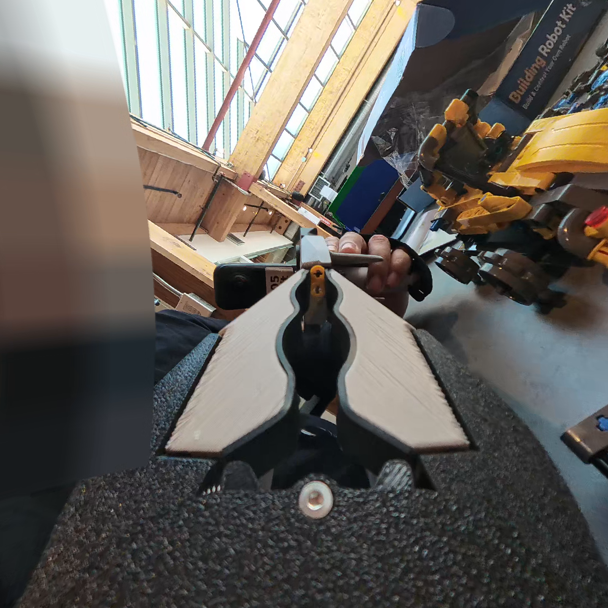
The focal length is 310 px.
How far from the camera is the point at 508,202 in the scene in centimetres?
14.3

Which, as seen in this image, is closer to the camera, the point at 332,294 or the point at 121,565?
the point at 121,565

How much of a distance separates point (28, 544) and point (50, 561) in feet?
0.644

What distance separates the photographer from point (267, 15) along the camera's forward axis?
4.699m

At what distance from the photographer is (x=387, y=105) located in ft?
1.446

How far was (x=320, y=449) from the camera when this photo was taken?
29.4 cm

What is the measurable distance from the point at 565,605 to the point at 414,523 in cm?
2.0

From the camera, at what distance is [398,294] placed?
0.272 meters

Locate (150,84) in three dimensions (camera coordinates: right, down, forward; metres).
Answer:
(-2.176, -3.122, 4.493)

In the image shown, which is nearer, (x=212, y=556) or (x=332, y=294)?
(x=212, y=556)

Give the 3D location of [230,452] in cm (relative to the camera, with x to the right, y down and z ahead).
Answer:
(-1.5, 3.1, 6.4)

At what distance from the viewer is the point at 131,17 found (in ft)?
12.983

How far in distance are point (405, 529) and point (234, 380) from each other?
0.049 m

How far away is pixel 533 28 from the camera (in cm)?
35.5

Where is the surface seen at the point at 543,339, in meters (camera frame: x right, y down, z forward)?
(0.114, 0.017, 0.139)

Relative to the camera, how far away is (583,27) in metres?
0.341

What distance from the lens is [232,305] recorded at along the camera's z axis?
0.304 meters

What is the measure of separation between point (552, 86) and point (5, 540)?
1.999 ft

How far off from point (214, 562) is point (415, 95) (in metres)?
0.654

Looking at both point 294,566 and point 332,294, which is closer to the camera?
point 294,566
